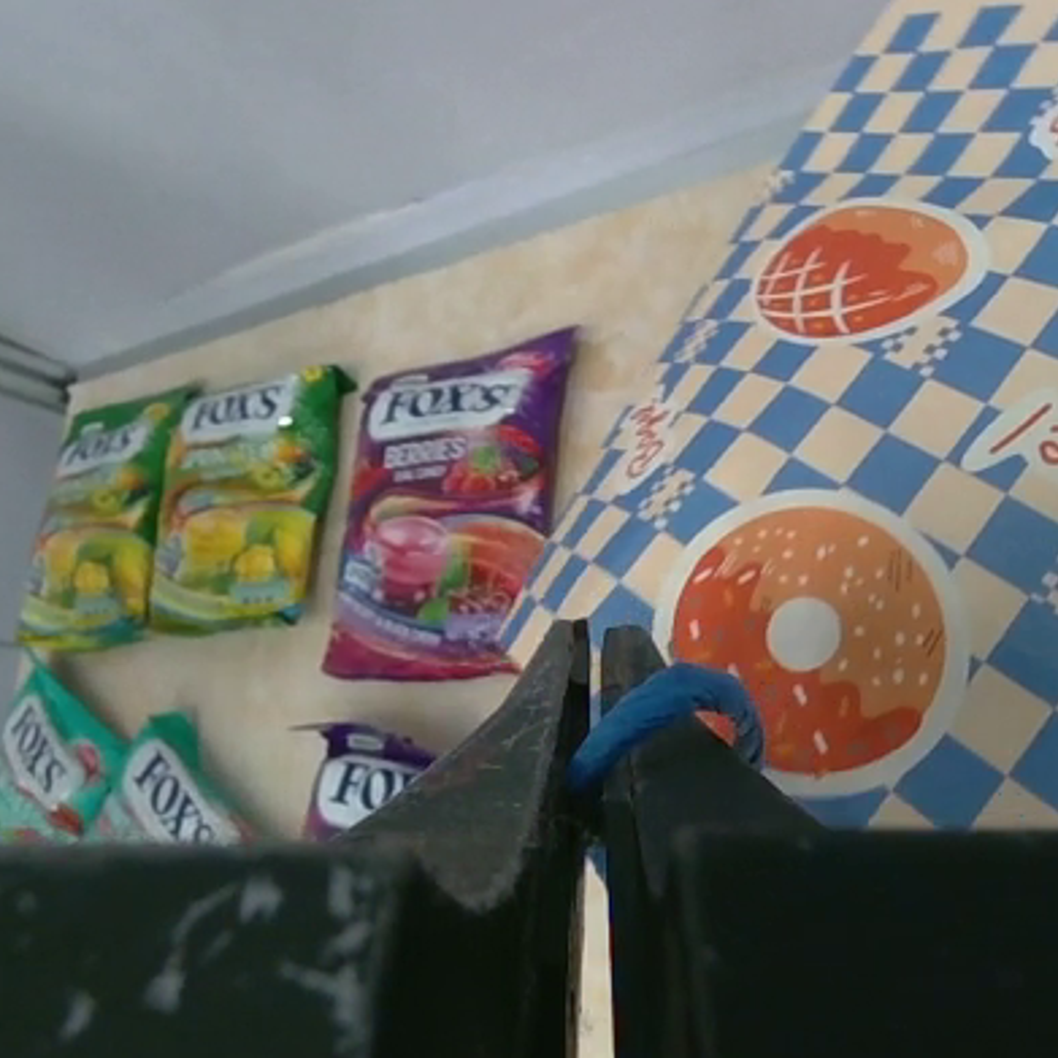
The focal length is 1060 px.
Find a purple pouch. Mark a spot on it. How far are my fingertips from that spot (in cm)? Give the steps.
Where the fingertips would meet: pixel (603, 642), depth ~ 14.9 cm
Purple pouch: pixel (458, 437), depth ~ 49.2 cm
Ahead = object depth - fingertip depth = 49.2 - 14.9 = 34.3 cm
Right of the fingertips ~ -7.5 cm
Down from the fingertips ~ -4.9 cm
Total distance = sqrt(ahead**2 + right**2 + down**2) = sqrt(34.3**2 + (-7.5)**2 + (-4.9)**2) = 35.5 cm
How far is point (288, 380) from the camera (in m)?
0.583
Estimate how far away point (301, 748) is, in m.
0.541
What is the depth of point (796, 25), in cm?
45.4
